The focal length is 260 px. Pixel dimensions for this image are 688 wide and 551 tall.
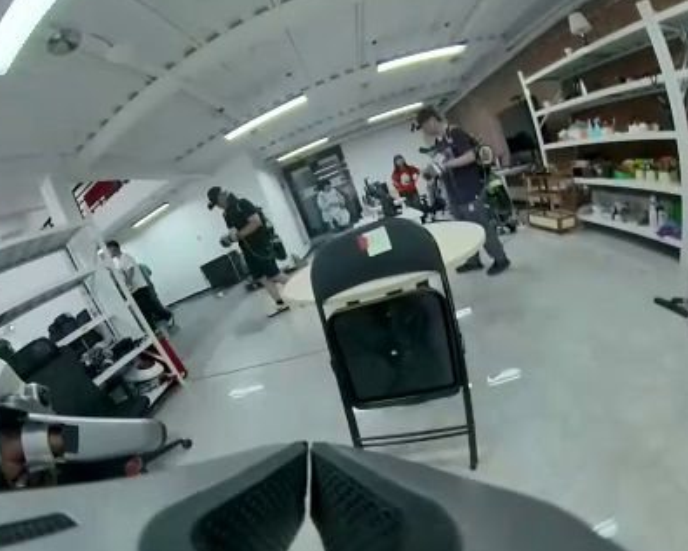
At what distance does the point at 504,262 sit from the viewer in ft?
7.87

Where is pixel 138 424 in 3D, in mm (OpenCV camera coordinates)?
(-149, 105, 137)

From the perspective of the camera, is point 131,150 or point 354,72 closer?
point 131,150

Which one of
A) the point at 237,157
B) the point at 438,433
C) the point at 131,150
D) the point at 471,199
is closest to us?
the point at 438,433

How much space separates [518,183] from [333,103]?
11.812 feet

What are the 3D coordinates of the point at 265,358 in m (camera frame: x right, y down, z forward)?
(-0.713, 0.750, 2.238)

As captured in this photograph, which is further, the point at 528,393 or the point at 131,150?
the point at 131,150

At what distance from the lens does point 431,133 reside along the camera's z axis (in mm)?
2245

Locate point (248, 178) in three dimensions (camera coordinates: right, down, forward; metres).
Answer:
(-1.951, -2.068, 5.206)

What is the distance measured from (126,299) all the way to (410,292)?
8.772ft

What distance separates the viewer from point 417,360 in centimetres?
86.3

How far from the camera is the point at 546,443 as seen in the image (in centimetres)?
78.7

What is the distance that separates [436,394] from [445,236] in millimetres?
695

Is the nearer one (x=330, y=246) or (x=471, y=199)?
(x=330, y=246)

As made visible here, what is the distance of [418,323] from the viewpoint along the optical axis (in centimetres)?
83.2

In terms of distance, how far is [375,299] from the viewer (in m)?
0.84

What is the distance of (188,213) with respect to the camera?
5.09 metres

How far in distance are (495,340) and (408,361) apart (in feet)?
3.15

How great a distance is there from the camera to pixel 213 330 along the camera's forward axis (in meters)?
3.65

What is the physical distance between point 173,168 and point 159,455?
4.63 meters

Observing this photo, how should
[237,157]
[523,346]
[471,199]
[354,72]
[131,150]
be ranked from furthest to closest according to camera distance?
[237,157]
[354,72]
[131,150]
[471,199]
[523,346]

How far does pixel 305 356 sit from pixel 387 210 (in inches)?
58.55

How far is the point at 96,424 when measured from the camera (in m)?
0.12
